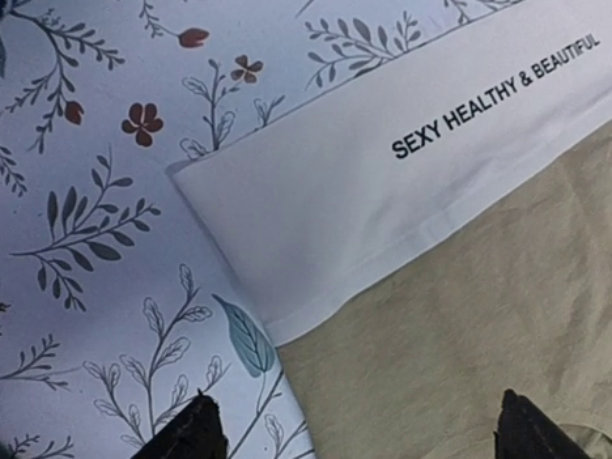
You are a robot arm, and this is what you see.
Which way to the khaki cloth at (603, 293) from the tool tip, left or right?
Right.
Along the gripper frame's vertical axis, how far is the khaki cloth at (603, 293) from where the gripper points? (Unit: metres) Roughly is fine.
Down: 0.04 metres.
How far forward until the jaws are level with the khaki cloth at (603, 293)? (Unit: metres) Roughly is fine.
Approx. 0.09 metres.
